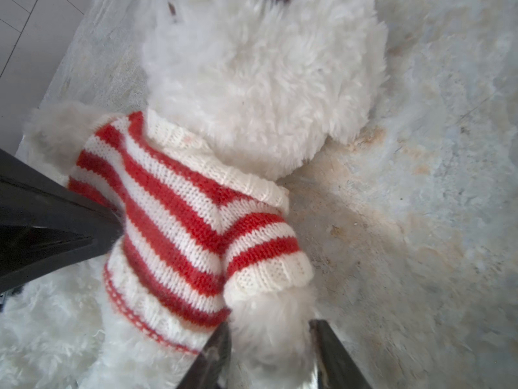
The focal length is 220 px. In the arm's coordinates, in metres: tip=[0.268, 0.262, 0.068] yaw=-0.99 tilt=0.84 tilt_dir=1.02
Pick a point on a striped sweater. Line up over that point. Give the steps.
Striped sweater: at (207, 249)
Where the gripper would land: (266, 334)
Offset right in the picture ≈ -0.018 m
Offset up in the picture ≈ 0.033 m
Picture right, in the arm's axes = (cos(yaw), sin(yaw)) = (cos(-0.99), sin(-0.99)) = (0.549, -0.836)
Picture up, in the arm's axes = (-sin(yaw), cos(yaw)) = (0.836, 0.549)
Move = offset right × picture right + offset up × picture up = -0.018 × (0.549, -0.836) + 0.033 × (0.836, 0.549) = (0.018, 0.033) m
Goal = tip + move = (0.268, 0.262) + (0.018, 0.033) = (0.286, 0.295) m
Length of the move = √(0.018² + 0.033²) = 0.038 m
Lined up to begin with (within 0.02 m)? 0.038 ≥ 0.02, so no
